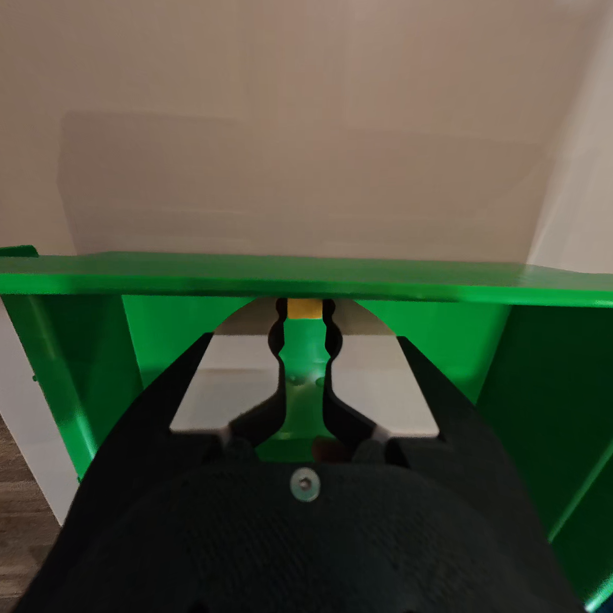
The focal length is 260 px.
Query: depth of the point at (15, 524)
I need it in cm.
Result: 126.7 cm
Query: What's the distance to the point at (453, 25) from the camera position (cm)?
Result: 12.4 cm
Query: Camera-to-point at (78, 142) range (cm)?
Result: 13.2 cm
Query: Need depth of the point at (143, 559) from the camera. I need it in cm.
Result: 4.1 cm
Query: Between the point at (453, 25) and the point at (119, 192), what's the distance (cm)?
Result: 18.9 cm
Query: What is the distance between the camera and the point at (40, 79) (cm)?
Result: 12.1 cm
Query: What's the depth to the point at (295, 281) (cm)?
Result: 6.3 cm
